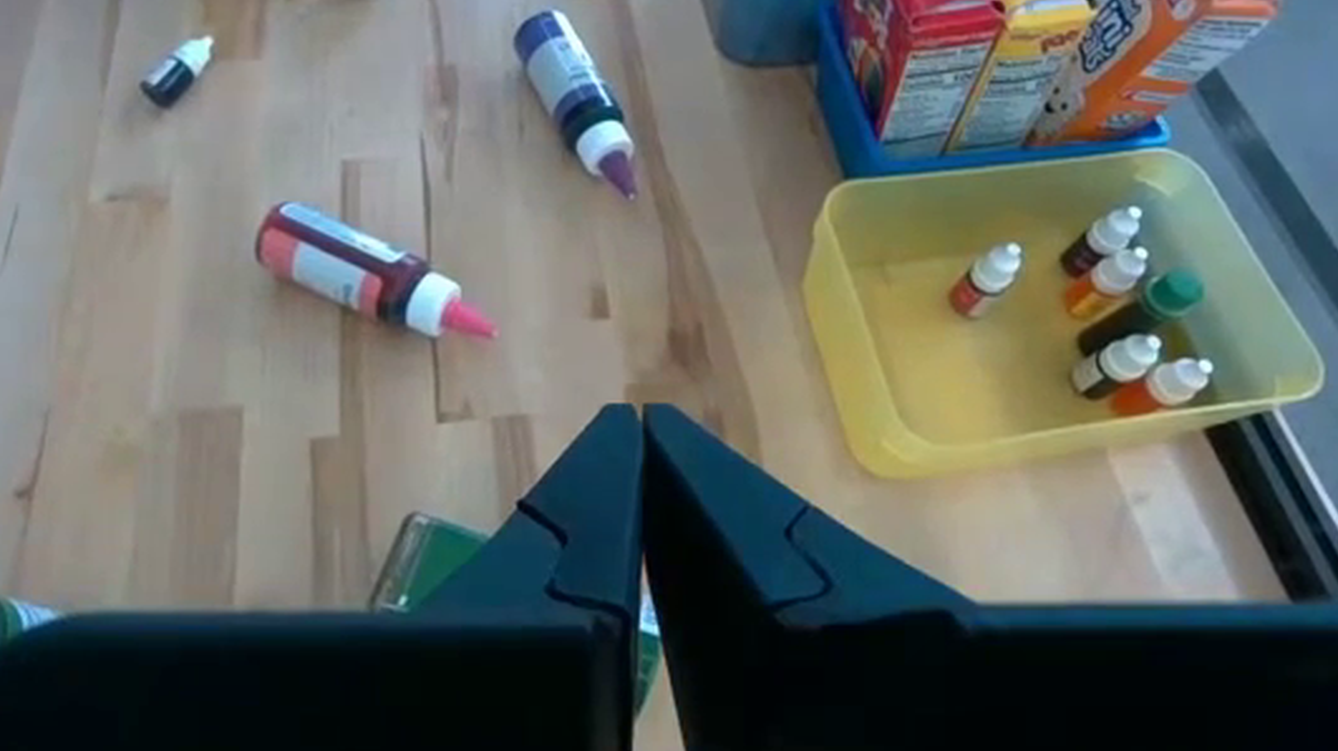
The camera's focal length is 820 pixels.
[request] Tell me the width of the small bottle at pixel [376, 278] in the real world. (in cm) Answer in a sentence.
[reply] The estimated width of the small bottle at pixel [376, 278] is 3.2 cm.
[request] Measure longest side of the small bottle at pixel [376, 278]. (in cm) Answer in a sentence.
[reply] From one end to the other, the small bottle at pixel [376, 278] is roughly 11.8 cm.
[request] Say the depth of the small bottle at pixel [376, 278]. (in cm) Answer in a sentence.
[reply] The z-distance from the camera to the small bottle at pixel [376, 278] is 36.9 cm.
